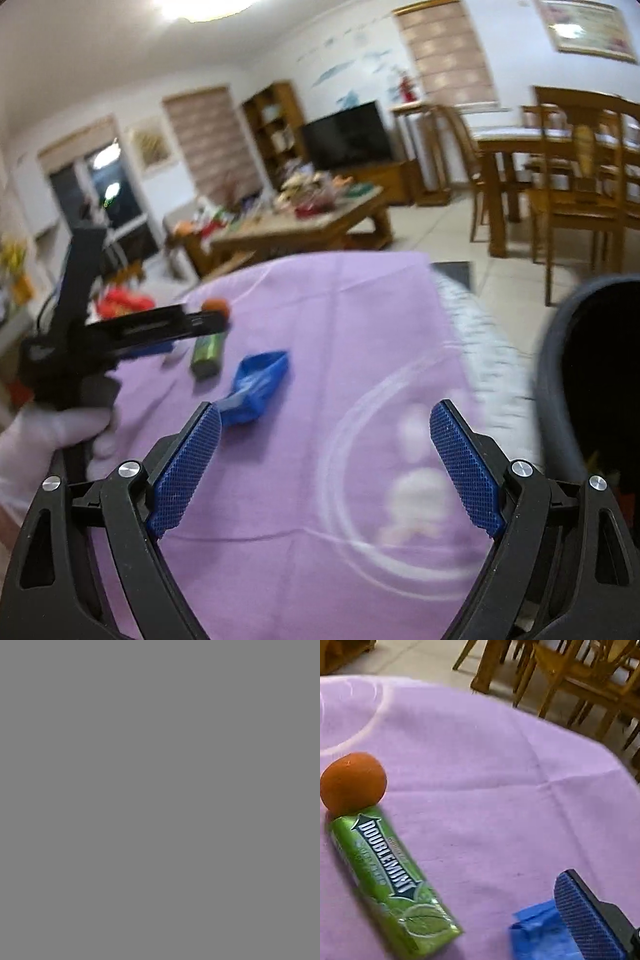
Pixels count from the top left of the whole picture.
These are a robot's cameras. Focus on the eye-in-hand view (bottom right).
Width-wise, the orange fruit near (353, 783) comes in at 36 mm.
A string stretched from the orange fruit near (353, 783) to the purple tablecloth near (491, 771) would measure 109 mm.
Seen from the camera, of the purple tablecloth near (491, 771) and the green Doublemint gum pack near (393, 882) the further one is the purple tablecloth.
